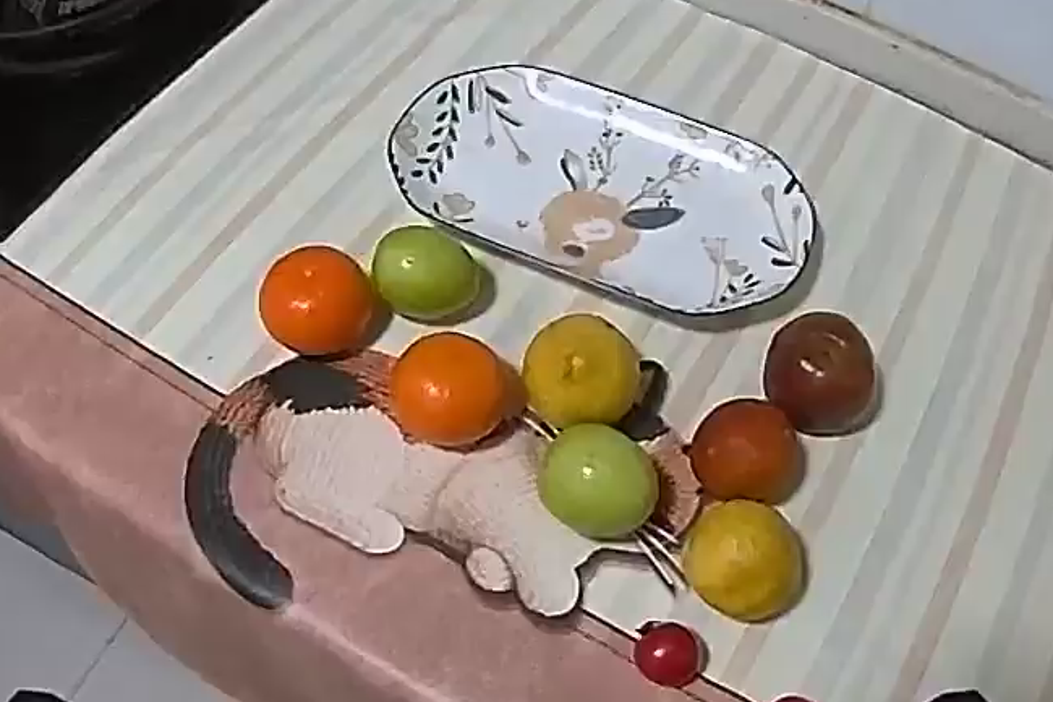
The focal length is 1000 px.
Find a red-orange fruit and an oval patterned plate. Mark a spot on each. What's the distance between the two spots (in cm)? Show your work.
Red-orange fruit: pixel (744, 448), depth ≈ 49.1 cm
Oval patterned plate: pixel (601, 190), depth ≈ 63.3 cm
Difference across the image ≈ 17.1 cm
Depth difference = 63.3 − 49.1 = 14.2 cm
Straight-line distance = √(difference across the image² + depth difference²) = √(17.1² + 14.2²) = 22.2 cm
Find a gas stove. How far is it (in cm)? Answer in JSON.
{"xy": [31, 4], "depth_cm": 73.9}
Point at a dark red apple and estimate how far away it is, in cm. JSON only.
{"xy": [818, 368], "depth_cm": 51.1}
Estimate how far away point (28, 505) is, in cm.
66.6
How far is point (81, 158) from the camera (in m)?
0.669
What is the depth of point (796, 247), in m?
0.588
